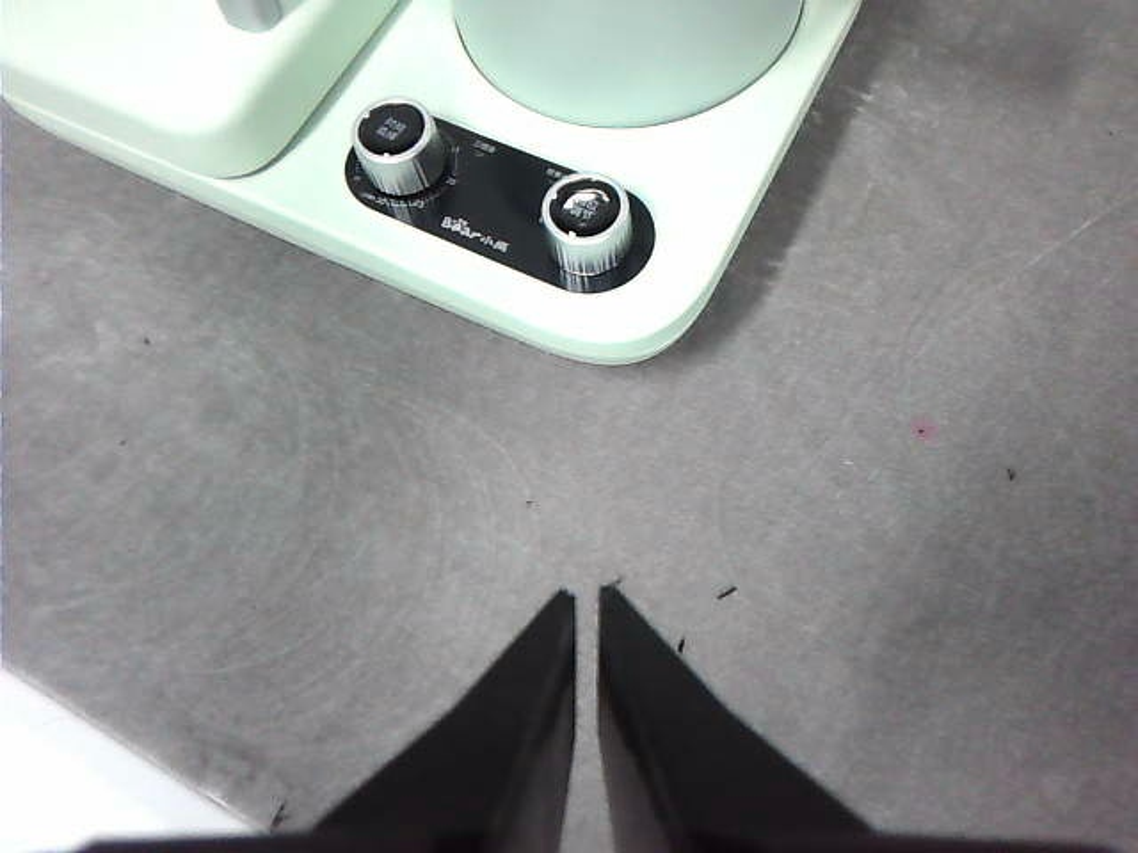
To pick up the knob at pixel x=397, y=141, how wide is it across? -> 1.2 inches
